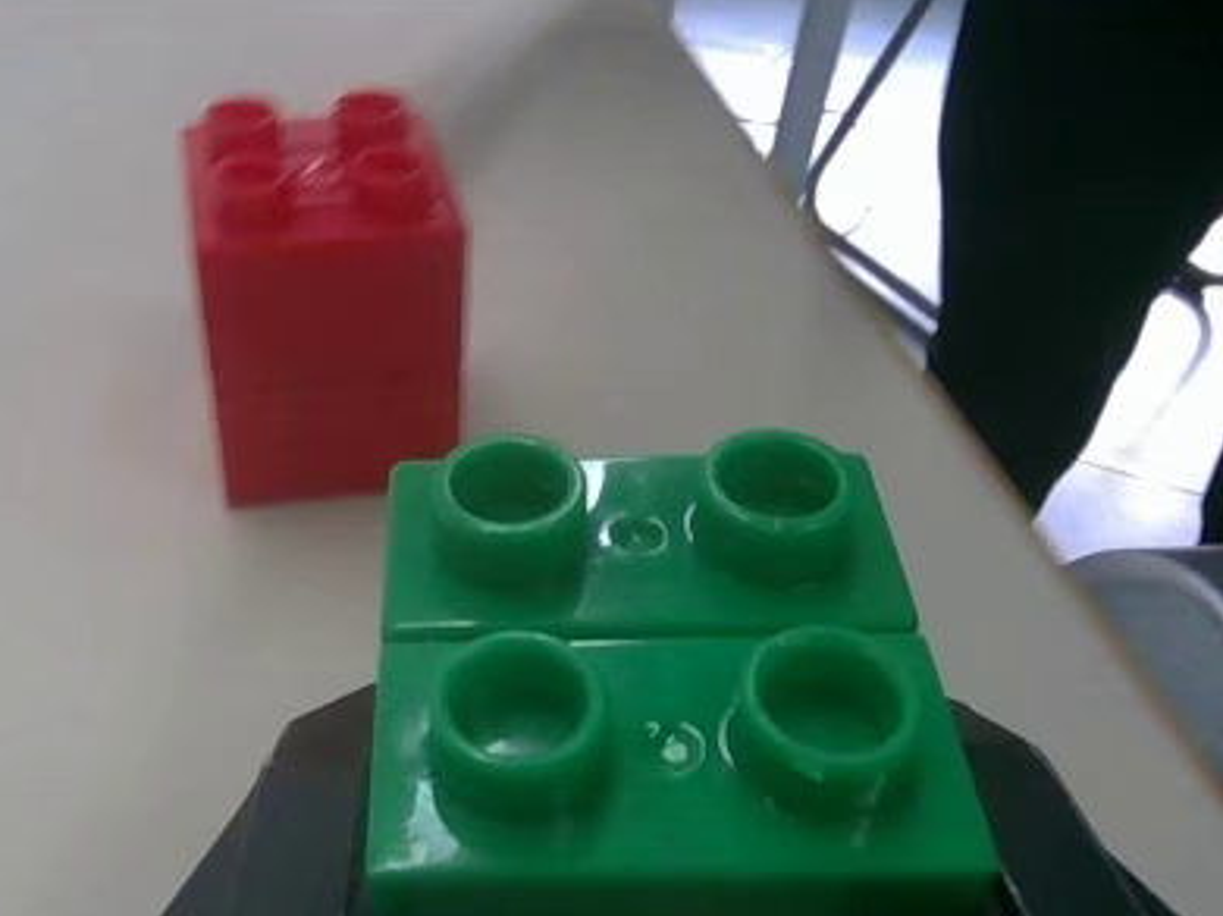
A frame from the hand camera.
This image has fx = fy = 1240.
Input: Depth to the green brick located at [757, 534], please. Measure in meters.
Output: 0.079 meters
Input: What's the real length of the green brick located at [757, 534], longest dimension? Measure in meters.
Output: 0.034 meters
